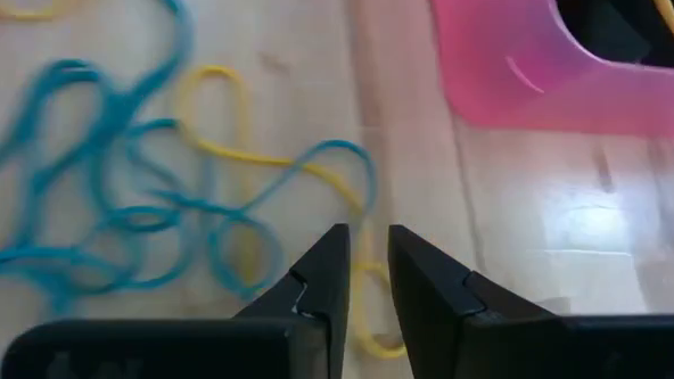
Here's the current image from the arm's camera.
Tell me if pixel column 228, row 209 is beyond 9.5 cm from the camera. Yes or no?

yes

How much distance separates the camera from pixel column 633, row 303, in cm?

17 cm.

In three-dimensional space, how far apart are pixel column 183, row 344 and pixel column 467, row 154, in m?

Close to 0.15 m.

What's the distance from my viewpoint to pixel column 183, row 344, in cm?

I'd say 3 cm.

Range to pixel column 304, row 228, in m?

About 0.14 m.

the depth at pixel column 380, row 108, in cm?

Close to 16 cm.

